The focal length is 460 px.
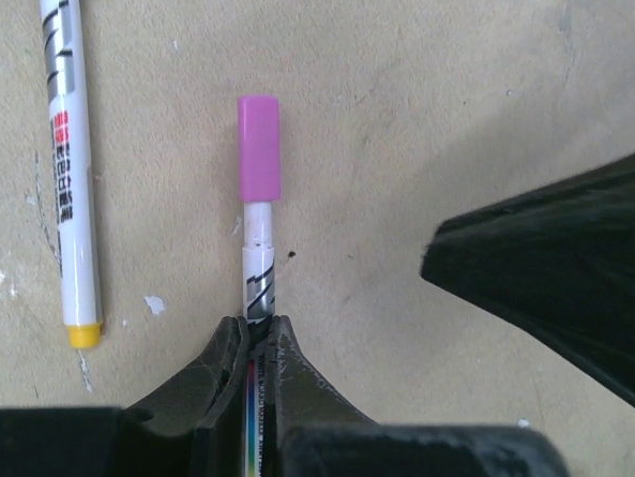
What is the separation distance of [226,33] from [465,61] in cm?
8.9

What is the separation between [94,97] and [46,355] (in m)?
0.080

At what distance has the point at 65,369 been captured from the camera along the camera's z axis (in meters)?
0.138

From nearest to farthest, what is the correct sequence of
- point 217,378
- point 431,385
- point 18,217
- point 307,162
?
1. point 217,378
2. point 18,217
3. point 307,162
4. point 431,385

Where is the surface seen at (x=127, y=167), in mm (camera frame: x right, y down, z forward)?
(-59, -22, 139)

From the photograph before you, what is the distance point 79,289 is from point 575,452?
0.223m

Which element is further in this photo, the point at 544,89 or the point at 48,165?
the point at 544,89

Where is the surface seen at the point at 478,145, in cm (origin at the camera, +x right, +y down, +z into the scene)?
(6.1, -3.5, 18.1)

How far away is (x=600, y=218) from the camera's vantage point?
8.8 cm

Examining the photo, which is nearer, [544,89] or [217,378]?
[217,378]

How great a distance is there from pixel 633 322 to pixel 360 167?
0.095m

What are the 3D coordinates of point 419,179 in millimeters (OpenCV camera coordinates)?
(37, -22, 174)

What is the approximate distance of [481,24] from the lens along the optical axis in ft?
0.578

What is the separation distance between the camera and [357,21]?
0.159m

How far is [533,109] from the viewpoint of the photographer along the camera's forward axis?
0.618ft

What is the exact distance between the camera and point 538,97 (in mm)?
188

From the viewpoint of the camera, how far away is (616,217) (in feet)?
0.283

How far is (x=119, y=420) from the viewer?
0.035m

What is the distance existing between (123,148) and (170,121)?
0.017 meters

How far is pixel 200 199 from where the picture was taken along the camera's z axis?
14.7 cm

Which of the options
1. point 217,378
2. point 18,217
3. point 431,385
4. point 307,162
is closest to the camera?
point 217,378

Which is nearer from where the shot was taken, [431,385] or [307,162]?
[307,162]

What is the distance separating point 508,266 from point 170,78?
0.109 m
